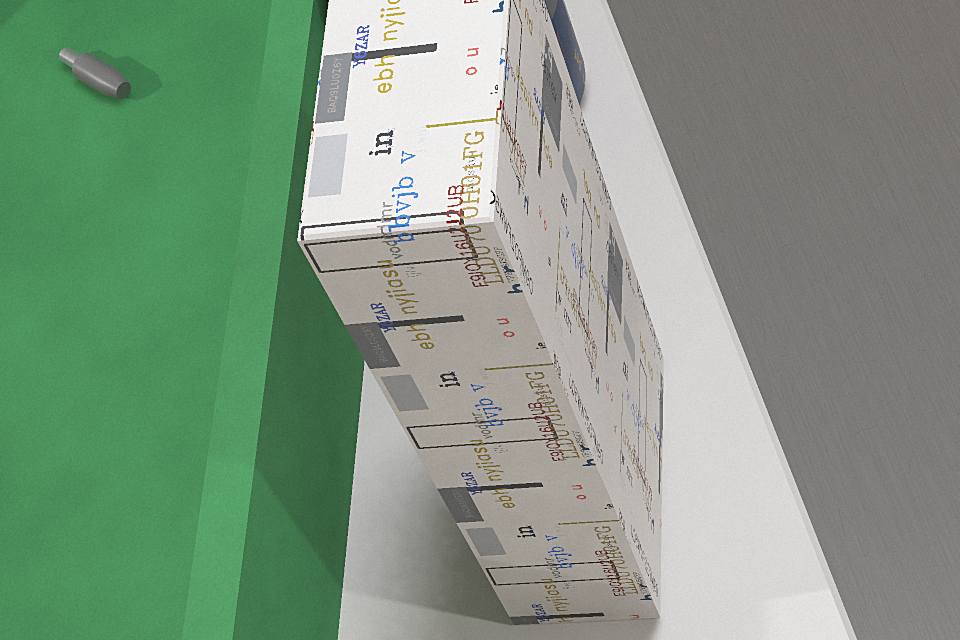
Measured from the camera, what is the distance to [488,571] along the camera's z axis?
0.536 m

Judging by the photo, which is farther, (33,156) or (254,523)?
(33,156)

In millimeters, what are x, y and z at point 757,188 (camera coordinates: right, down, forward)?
(237, -112, 1741)

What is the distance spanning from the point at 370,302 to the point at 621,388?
115 millimetres

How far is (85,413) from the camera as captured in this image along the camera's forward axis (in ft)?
2.091

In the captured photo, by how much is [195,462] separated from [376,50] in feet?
0.717

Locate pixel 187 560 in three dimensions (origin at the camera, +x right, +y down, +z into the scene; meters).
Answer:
(-0.086, 0.071, 0.599)

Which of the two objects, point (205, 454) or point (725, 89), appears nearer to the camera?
point (205, 454)

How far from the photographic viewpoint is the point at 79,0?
739 mm

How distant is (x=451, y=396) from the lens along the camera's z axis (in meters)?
0.460

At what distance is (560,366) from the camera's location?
453mm

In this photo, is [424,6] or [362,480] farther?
[362,480]

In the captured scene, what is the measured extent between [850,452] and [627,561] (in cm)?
108.8

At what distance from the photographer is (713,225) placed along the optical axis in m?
1.731

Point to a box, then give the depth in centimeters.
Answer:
(493, 294), 42.4 centimeters

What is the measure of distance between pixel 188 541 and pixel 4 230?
148mm

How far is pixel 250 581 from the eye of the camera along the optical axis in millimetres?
513

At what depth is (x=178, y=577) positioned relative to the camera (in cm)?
59.6
